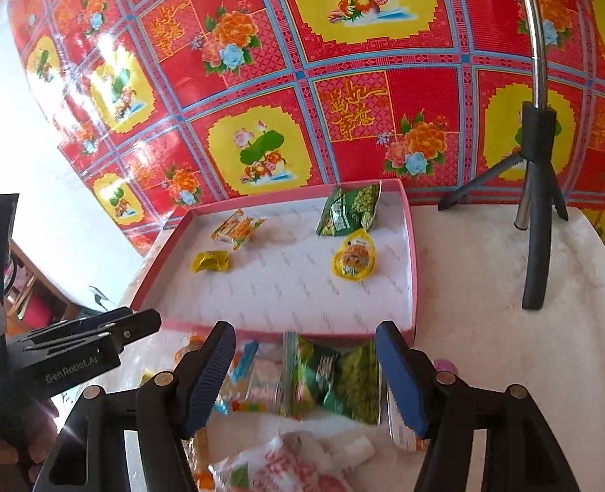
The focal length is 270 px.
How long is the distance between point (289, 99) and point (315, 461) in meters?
0.285

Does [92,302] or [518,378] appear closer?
[518,378]

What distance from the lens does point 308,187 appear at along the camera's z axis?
29.4 cm

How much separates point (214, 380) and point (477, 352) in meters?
0.171

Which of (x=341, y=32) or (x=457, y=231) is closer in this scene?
(x=341, y=32)

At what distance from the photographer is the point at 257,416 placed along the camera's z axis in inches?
6.43

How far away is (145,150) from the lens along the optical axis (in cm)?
29.6

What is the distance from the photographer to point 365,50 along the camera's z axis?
0.570 feet

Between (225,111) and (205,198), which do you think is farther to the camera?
(205,198)

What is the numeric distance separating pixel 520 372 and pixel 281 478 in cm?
17.2

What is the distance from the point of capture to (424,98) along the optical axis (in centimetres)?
19.2

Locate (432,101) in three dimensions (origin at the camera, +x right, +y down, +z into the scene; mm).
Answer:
(115, -130, 191)

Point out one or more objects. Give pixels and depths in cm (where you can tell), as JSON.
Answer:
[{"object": "round yellow packet", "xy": [354, 258], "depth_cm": 21.8}, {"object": "small tripod", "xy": [536, 208]}, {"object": "green pea packet", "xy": [350, 212], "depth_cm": 25.1}, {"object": "white pouch", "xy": [289, 481], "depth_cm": 10.6}]

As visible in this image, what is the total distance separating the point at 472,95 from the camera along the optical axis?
0.172 m

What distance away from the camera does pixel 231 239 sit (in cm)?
28.7

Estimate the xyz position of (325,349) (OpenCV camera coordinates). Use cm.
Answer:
(1.5, 6.9, 16.7)

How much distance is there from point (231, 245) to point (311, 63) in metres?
0.218

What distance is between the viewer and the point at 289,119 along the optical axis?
0.789 feet
